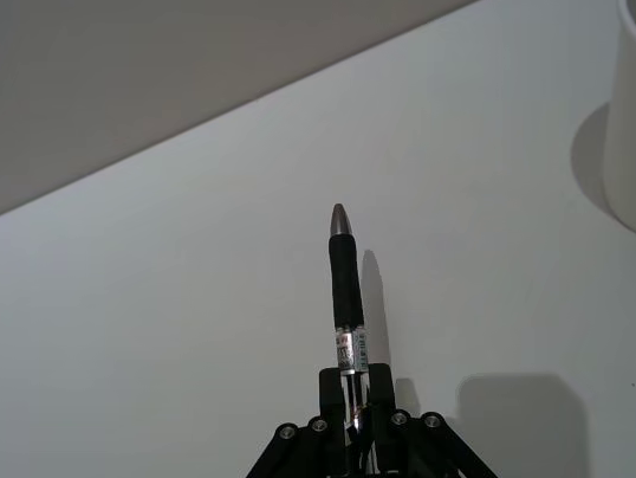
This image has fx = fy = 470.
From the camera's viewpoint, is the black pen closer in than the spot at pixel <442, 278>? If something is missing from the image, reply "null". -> yes
